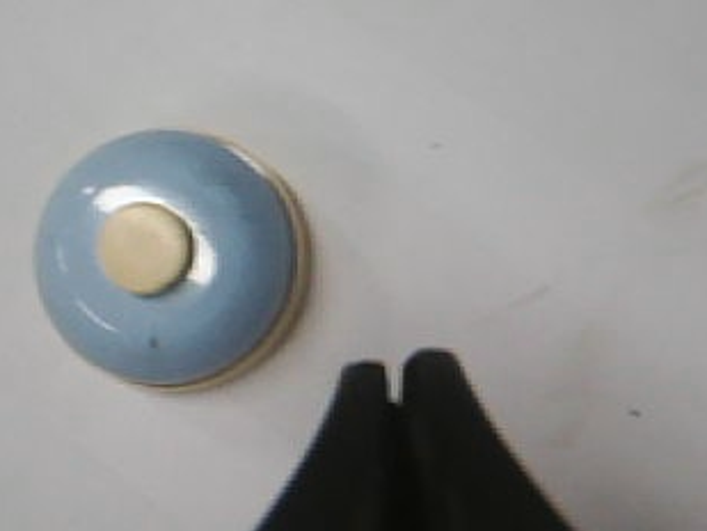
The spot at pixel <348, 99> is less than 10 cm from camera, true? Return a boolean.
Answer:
False
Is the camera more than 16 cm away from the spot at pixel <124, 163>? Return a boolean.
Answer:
True
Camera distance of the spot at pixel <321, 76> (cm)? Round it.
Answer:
~29 cm.
